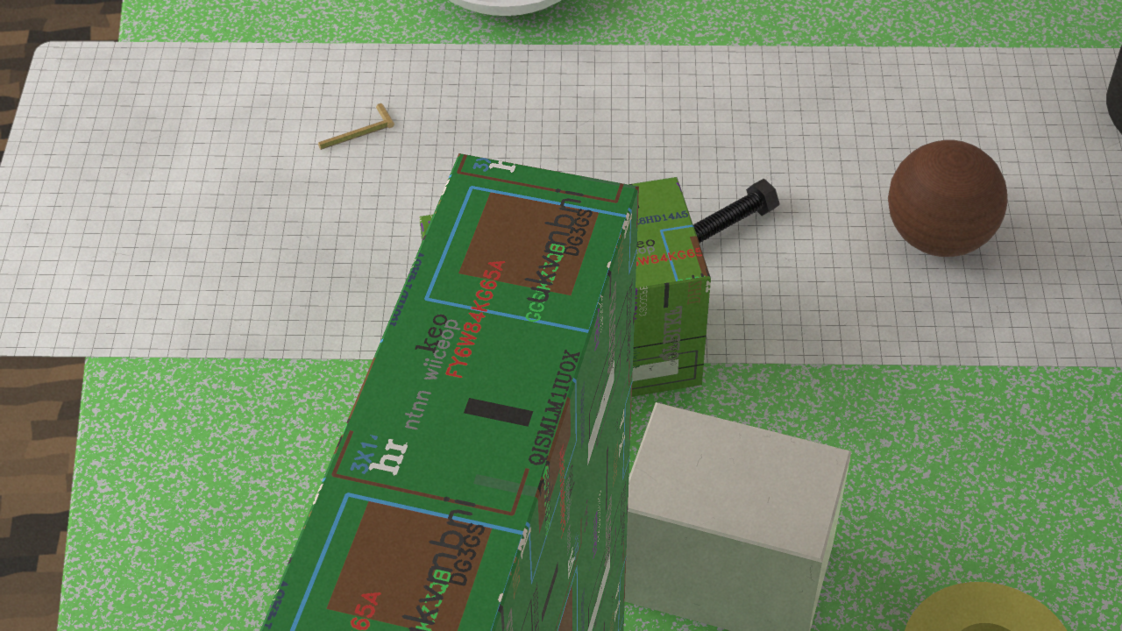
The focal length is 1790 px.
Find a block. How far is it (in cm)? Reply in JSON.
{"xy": [730, 521], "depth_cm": 70.3}
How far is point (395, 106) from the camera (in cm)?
95.4
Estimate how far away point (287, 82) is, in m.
0.966
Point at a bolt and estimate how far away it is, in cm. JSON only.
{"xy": [739, 209], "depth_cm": 88.9}
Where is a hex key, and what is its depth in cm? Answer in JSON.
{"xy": [360, 131], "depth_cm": 93.7}
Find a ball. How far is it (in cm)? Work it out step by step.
Location: (948, 198)
Edge pixels: (905, 240), (989, 156)
Apparent size = sqrt((989 - 905)^2 + (240 - 156)^2) = 119 px
Physical size: about 5.5 cm
Depth = focal length * physical size / apparent size = 1790 * 5.5 / 119 = 82.7 cm
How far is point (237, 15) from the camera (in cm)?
100.2
